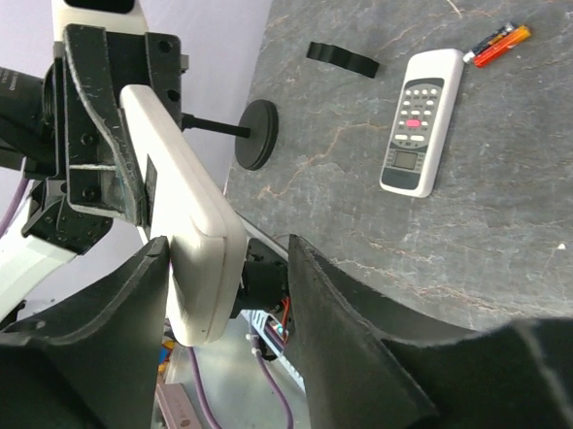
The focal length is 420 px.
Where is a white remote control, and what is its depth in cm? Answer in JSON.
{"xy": [433, 65], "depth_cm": 37.5}
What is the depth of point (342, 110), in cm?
50.4
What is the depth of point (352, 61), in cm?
43.7
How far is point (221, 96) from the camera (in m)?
0.776
